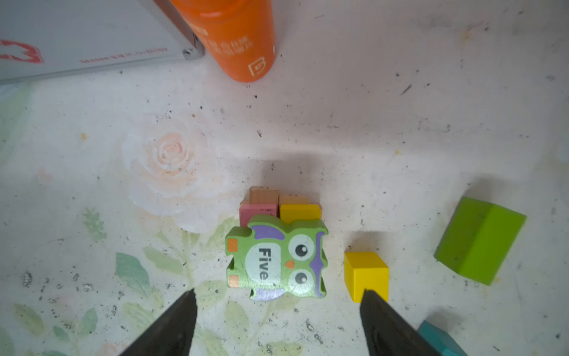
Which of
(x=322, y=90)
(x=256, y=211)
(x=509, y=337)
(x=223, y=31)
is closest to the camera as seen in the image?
(x=223, y=31)

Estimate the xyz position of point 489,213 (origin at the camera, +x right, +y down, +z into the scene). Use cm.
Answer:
(16.7, 1.8, 15.7)

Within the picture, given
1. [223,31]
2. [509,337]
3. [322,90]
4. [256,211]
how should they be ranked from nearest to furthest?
[223,31] → [256,211] → [322,90] → [509,337]

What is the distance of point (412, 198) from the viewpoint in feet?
0.614

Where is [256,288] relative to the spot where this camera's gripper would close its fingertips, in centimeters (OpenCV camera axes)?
(-1.4, 1.5, 4.5)

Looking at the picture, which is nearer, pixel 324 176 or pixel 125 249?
pixel 324 176

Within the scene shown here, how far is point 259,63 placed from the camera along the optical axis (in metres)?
0.151

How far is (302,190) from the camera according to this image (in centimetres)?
19.1

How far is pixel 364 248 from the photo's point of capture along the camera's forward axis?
196mm

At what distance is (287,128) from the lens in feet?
0.601

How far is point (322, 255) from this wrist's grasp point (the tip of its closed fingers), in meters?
0.052

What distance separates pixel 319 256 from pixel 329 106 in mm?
121

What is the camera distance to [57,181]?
201mm

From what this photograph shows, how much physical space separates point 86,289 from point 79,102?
0.184m

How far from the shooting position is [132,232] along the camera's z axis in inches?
8.09

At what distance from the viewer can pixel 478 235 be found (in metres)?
0.160

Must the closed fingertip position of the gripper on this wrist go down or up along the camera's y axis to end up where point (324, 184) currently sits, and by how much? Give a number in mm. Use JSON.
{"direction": "up", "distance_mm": 54}

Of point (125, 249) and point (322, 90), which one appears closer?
point (322, 90)

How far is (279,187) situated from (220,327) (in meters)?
0.158

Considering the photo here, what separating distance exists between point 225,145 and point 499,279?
0.293 m

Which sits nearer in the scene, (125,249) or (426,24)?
(426,24)

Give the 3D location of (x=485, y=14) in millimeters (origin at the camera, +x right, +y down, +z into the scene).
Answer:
(168, -133, 163)

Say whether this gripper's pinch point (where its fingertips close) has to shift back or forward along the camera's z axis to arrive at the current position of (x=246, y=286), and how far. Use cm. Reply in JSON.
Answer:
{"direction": "forward", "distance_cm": 4.5}

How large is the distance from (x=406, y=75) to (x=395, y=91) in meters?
0.015

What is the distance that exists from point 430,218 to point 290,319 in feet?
0.554

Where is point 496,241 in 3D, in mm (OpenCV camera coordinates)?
(174, 40, 159)

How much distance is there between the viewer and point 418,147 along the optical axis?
0.591 ft
